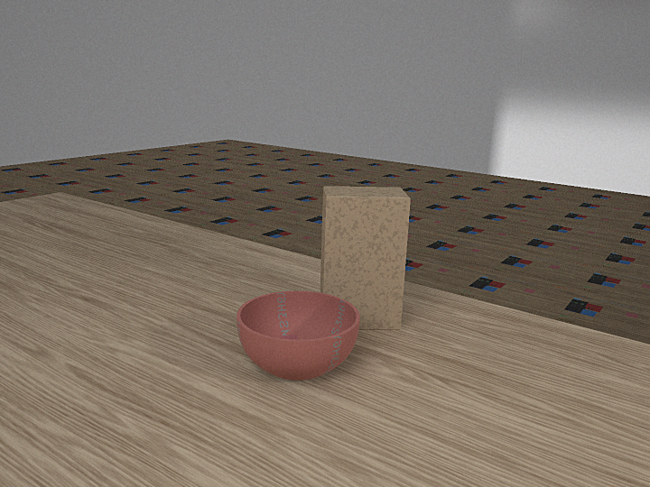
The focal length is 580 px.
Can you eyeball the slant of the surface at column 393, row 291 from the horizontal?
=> 90 degrees
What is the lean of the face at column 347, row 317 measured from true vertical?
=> 7 degrees
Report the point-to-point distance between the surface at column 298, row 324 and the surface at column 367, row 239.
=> 91 millimetres
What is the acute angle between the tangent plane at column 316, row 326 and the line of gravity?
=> 31 degrees
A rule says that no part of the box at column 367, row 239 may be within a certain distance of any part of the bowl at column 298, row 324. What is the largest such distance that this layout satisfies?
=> 17 millimetres
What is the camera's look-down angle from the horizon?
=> 17 degrees
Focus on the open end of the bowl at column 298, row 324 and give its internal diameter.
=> 87 millimetres
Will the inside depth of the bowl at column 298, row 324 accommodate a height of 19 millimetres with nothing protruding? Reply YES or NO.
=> YES
